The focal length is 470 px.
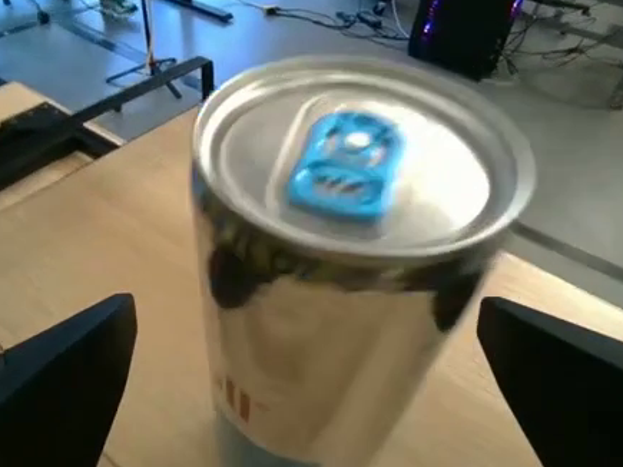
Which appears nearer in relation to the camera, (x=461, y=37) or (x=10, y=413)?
(x=10, y=413)

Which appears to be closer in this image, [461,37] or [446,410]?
[446,410]

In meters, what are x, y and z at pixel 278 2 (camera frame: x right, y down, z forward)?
(-0.223, -1.534, 3.058)

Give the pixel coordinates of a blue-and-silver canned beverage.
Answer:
(360, 234)

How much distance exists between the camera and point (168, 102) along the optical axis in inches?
84.42

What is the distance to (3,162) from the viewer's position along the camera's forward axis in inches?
17.49

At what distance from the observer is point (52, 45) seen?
7.778 ft

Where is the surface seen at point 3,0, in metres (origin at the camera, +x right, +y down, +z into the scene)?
(-1.841, -1.393, 2.613)

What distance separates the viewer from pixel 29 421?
0.062 metres

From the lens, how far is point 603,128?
2338mm

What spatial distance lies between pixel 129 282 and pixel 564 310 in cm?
20.5

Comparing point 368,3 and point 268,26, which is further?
point 368,3

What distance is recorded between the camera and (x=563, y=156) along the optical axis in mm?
2135

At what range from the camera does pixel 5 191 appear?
1.454 ft

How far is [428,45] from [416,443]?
2.744 meters

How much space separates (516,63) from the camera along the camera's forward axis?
2.762 m

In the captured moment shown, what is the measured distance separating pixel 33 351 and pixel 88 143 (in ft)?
1.555

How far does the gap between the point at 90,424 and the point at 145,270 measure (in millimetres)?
142
